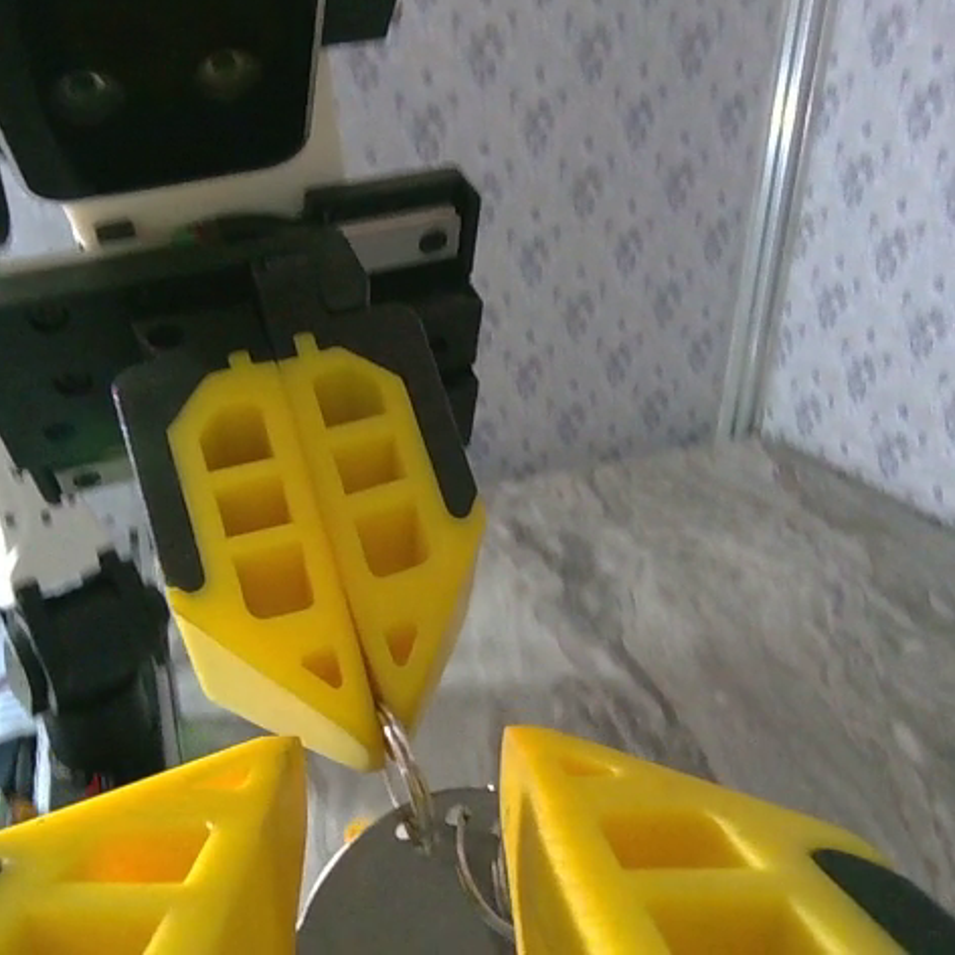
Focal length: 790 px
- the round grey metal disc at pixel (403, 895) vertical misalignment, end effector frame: 2.7 cm down
